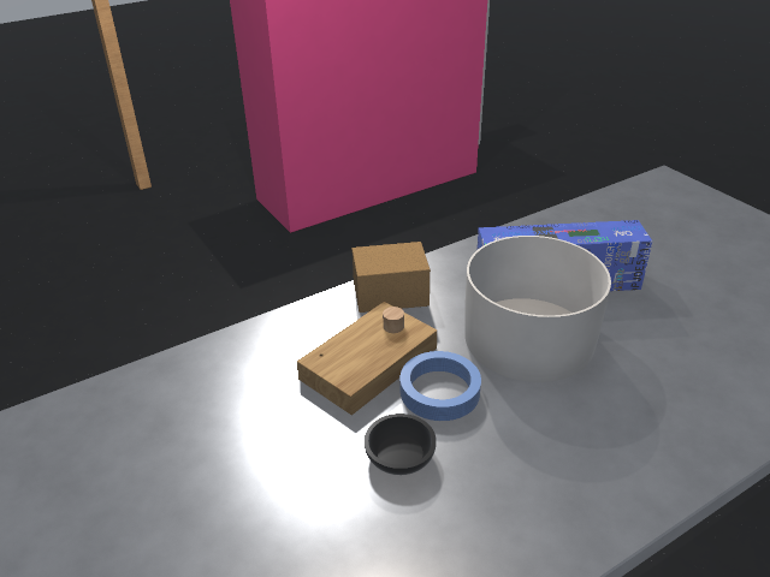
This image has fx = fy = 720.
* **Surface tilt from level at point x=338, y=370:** 0°
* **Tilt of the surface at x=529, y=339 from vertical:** 1°
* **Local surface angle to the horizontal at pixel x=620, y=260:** 90°
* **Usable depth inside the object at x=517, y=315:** 4 in
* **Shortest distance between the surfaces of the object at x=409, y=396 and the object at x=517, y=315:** 1 in
